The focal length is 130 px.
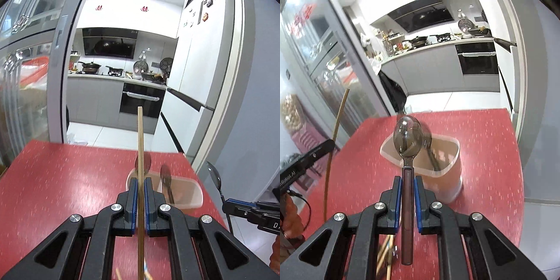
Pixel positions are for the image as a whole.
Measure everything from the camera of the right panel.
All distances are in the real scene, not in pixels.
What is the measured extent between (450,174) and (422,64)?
2.005m

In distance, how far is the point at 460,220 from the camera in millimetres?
69

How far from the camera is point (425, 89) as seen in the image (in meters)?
2.130

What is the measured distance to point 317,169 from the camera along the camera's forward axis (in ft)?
3.980

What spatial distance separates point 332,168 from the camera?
1.669 ft

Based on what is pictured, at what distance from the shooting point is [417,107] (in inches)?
75.46

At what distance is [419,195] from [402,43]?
2.661m

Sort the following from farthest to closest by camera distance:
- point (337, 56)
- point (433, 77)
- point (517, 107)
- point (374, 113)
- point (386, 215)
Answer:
point (433, 77)
point (374, 113)
point (337, 56)
point (517, 107)
point (386, 215)

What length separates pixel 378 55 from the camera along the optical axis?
79.67 inches

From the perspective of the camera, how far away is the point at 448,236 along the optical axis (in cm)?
5.2

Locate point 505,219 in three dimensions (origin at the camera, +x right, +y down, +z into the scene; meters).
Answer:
(0.181, 0.156, 0.195)

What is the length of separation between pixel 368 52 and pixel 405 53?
2.648 feet

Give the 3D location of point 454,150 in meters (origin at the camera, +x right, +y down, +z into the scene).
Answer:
(0.064, 0.019, 0.237)

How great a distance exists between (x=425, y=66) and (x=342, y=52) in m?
1.559

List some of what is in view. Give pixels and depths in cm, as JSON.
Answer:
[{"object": "spoon", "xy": [408, 140], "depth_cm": 14.3}]

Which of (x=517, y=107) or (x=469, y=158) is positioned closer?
(x=469, y=158)

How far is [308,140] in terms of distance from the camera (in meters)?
1.103

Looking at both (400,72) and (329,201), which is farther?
(400,72)
